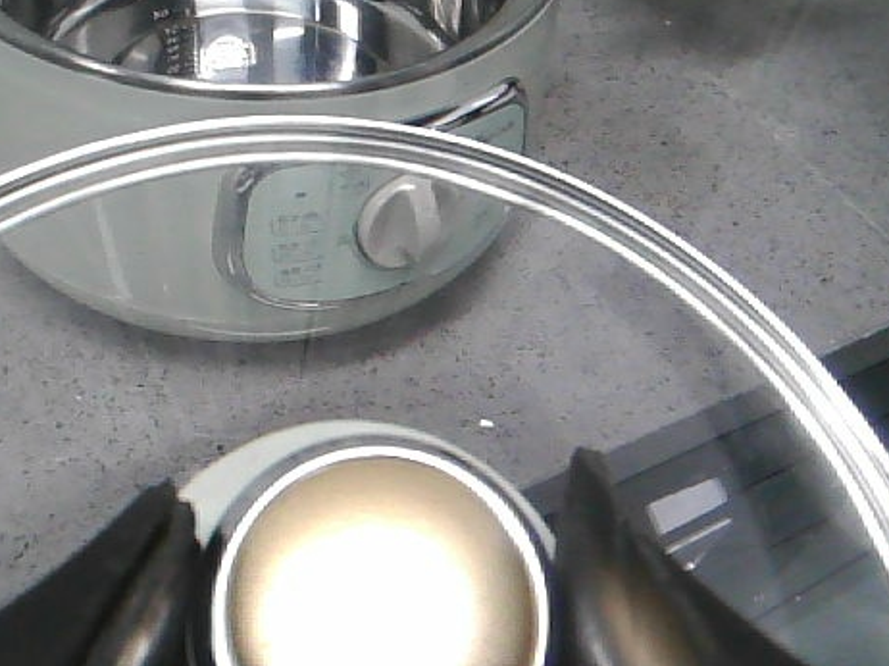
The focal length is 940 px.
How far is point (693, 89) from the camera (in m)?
0.534
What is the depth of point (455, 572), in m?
0.108
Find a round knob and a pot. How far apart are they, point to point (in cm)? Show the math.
Round knob: at (380, 611), depth ≈ 10.5 cm
Pot: at (37, 54), depth ≈ 28.3 cm
Offset in the image plane ≈ 15.7 cm
Depth offset = 28.3 - 10.5 = 17.8 cm
Straight-line distance = √(offset in the image plane² + depth offset²) = √(15.7² + 17.8²) = 23.7 cm
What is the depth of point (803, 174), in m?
0.496
